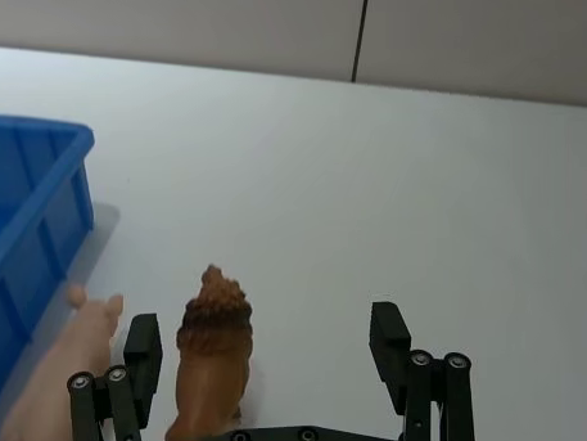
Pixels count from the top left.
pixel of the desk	(420,206)
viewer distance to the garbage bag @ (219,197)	garbage bag not visible
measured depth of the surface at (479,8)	19.2 inches
